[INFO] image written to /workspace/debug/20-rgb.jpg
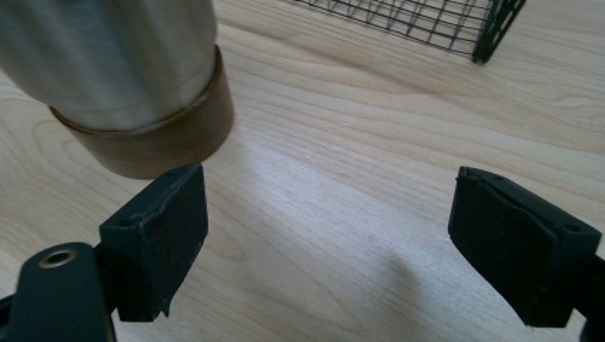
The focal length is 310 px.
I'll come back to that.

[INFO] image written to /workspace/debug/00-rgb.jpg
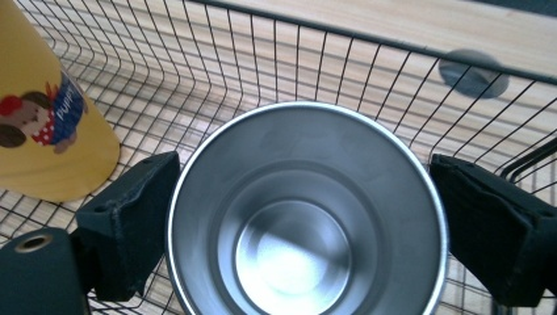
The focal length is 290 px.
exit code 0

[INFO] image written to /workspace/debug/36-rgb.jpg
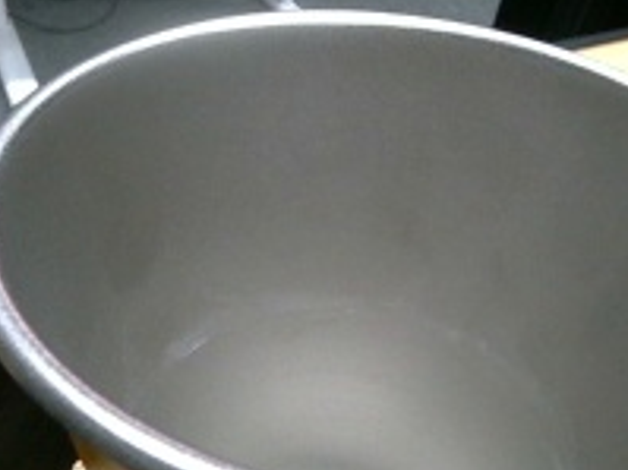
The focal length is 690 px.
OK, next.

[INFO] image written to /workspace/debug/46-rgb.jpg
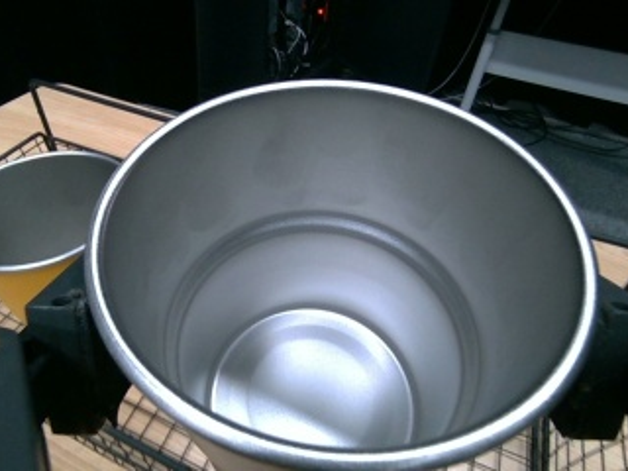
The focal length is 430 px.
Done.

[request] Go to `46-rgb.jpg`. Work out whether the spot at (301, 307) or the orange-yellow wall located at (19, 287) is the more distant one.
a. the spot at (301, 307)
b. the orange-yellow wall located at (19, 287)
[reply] b. the orange-yellow wall located at (19, 287)
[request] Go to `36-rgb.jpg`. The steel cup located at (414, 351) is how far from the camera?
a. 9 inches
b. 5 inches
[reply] b. 5 inches
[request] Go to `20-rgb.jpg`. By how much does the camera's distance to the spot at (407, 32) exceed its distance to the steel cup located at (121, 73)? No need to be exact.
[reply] 4 inches
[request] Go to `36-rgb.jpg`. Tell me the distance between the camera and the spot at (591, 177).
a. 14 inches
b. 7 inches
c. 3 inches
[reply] c. 3 inches
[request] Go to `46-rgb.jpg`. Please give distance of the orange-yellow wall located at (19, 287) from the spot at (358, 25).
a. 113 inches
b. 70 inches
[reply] b. 70 inches
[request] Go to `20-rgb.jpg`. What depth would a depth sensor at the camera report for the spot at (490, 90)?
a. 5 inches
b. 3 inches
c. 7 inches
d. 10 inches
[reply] c. 7 inches
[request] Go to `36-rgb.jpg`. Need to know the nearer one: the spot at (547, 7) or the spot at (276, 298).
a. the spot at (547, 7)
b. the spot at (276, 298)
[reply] b. the spot at (276, 298)
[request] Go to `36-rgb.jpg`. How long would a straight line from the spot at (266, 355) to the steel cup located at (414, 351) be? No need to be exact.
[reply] 1 inch
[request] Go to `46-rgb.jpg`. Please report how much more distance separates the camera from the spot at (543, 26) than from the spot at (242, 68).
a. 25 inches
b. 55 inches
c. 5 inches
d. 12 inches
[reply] d. 12 inches
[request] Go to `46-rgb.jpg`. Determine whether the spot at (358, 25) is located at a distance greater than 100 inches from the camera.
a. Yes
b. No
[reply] b. No
